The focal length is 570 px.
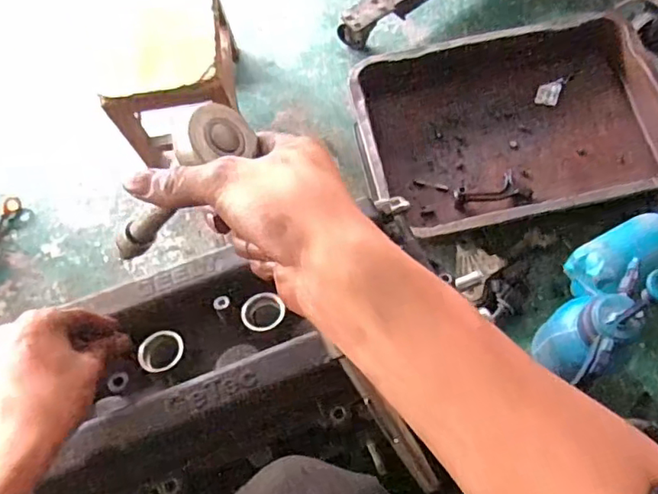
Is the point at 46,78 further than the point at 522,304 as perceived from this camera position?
Yes

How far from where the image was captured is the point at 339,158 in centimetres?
128.2

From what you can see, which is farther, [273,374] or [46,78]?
[46,78]

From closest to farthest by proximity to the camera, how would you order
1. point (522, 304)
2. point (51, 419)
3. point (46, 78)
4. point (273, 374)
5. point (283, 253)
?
point (283, 253) → point (51, 419) → point (273, 374) → point (522, 304) → point (46, 78)

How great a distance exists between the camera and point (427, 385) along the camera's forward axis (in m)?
0.224

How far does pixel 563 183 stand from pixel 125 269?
3.119ft

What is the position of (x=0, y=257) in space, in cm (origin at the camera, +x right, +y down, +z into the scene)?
(-66.6, 2.4, 122.5)

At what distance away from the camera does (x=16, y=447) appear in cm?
34.1

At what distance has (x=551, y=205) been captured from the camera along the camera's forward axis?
1.036 meters

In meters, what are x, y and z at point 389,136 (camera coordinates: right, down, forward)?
(0.138, -0.244, 1.254)

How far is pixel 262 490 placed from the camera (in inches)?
13.11

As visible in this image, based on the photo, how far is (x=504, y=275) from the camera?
1.094 meters

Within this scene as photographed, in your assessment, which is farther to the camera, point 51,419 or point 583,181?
point 583,181

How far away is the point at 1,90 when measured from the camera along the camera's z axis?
5.231 feet

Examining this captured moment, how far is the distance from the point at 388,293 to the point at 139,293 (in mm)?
330

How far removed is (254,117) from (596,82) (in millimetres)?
802

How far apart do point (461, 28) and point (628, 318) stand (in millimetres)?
964

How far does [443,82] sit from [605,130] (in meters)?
0.398

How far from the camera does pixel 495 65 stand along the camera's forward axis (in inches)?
49.46

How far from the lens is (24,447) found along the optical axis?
0.345 meters

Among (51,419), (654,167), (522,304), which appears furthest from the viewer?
(654,167)

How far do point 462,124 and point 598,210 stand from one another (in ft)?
1.156

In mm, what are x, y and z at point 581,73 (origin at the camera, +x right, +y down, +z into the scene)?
(588, -403, 1281)
